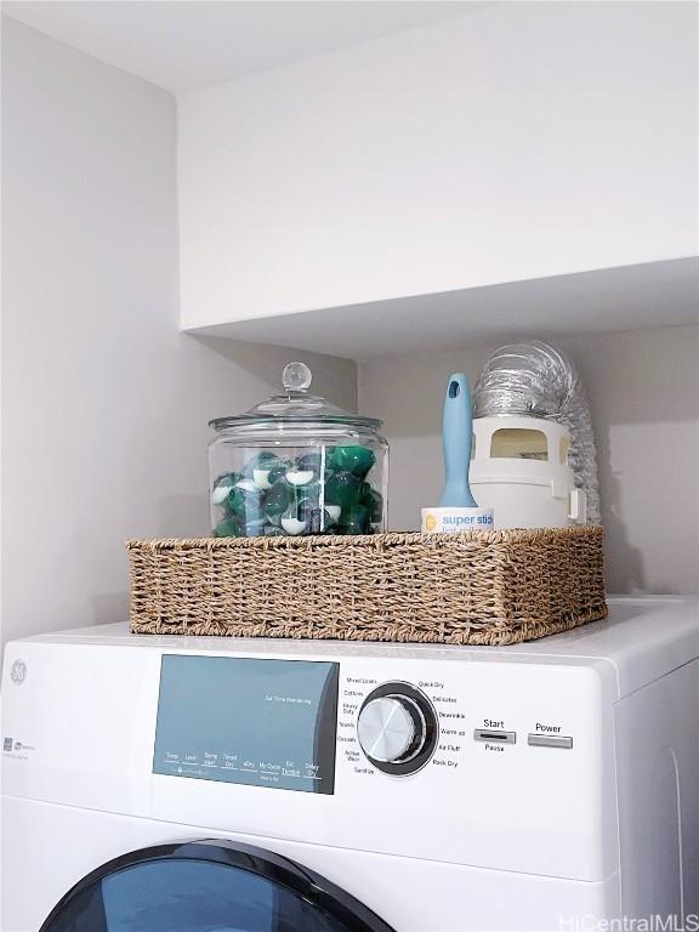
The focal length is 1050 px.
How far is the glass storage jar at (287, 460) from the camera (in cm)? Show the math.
Edge pixels: (208, 449), (389, 449)
True span ≈ 23.5 cm
Span in pixels = 389 − 208 = 181 px
Depth = focal length × true span / span in pixels = 1050 × 23.5 / 181 = 136.3 cm
